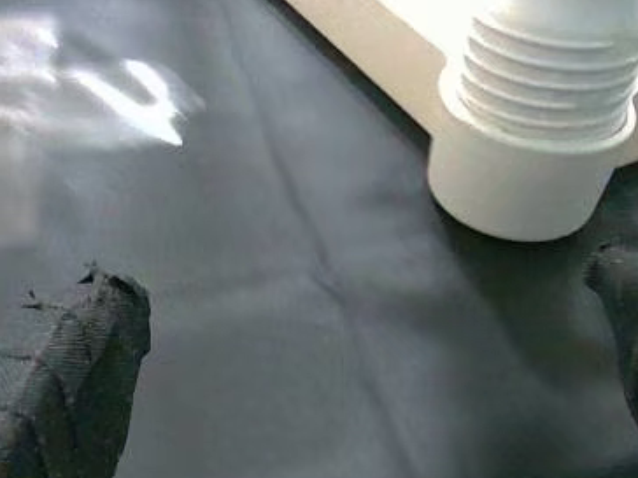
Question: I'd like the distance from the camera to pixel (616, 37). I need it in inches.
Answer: 6.2 in

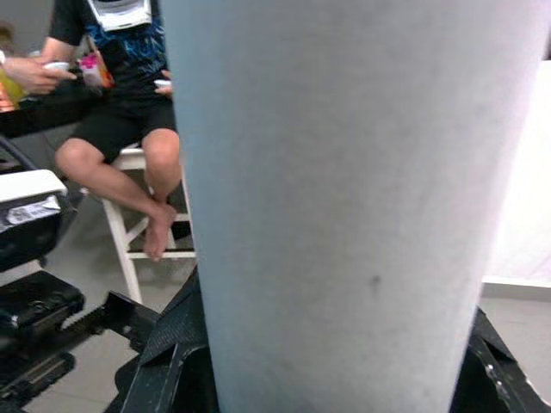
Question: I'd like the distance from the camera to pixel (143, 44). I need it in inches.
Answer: 43.9 in

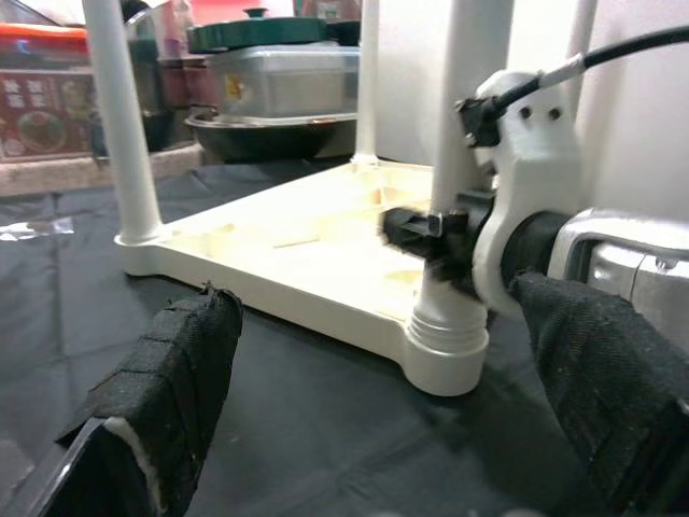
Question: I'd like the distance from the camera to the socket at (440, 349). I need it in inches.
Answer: 10.7 in

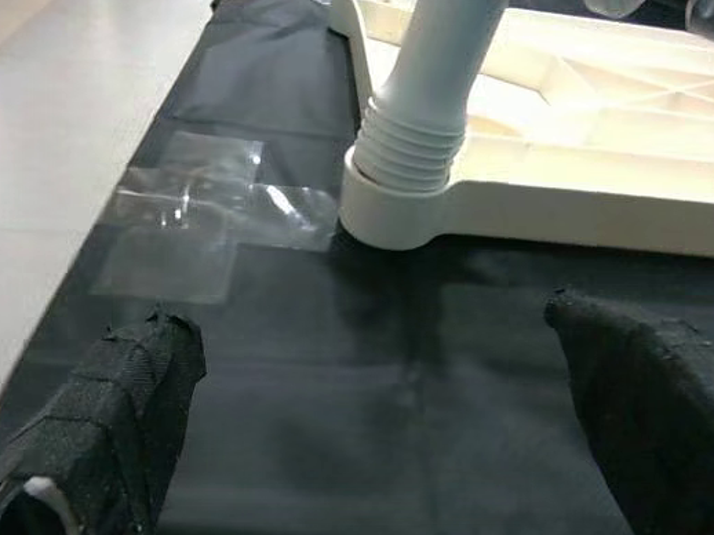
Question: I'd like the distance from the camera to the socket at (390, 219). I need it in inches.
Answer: 10.4 in

